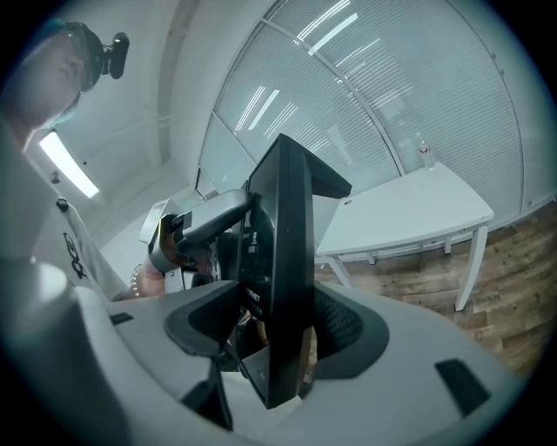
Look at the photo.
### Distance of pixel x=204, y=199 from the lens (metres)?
2.868 m

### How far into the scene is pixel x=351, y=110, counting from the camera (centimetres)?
65.4 cm

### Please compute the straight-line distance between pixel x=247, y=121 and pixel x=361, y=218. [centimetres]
129.9 cm

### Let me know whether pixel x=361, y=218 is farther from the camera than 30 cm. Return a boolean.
true

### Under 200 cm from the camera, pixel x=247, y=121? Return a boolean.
true

